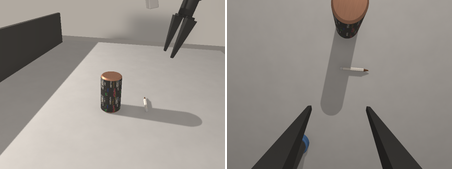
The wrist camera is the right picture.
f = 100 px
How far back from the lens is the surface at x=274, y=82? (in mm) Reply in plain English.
About 334 millimeters.

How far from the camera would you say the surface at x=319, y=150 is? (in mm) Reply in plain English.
About 388 millimeters from the camera.

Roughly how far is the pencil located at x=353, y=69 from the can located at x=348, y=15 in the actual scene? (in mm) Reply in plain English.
I'd say 151 millimeters.

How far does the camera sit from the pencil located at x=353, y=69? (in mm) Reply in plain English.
The camera is 302 millimeters from the pencil located at x=353, y=69.

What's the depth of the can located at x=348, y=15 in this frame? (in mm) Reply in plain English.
Looks like 172 millimeters.

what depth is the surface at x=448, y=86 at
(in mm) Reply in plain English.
I'd say 311 millimeters.

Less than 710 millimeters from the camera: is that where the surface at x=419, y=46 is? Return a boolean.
true

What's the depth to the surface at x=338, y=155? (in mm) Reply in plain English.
Looks like 389 millimeters.

